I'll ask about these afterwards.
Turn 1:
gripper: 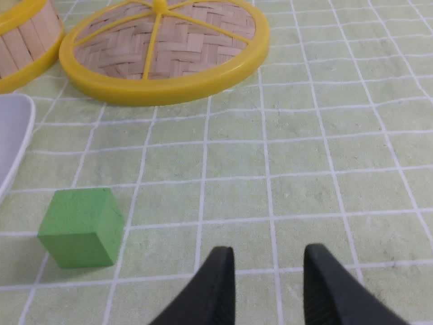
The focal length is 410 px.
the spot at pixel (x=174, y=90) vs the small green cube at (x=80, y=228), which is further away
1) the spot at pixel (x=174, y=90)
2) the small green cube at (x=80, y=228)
1)
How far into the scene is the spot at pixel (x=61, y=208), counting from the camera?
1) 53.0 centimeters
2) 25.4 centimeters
2)
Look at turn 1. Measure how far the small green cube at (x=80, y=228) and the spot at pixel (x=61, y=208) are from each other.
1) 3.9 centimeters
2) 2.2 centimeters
2)
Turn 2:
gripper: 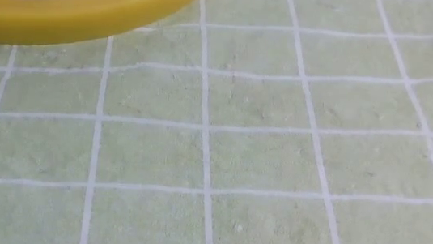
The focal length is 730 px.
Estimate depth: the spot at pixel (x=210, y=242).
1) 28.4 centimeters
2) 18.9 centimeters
1)
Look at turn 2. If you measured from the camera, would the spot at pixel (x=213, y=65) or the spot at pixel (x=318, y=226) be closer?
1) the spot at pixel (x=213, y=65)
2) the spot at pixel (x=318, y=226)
2)
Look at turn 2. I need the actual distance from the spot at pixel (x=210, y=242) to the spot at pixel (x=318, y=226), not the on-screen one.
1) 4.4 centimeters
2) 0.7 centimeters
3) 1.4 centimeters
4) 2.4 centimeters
1)
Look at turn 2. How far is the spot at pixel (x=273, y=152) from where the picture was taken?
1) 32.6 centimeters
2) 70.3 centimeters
1)
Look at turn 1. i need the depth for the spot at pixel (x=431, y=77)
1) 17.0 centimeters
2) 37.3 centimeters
2)
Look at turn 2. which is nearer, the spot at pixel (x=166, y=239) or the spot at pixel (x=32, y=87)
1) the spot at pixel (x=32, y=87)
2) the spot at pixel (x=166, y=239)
2)
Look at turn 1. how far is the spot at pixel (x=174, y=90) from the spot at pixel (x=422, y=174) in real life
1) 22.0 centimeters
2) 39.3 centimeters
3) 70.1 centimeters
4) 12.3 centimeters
1)
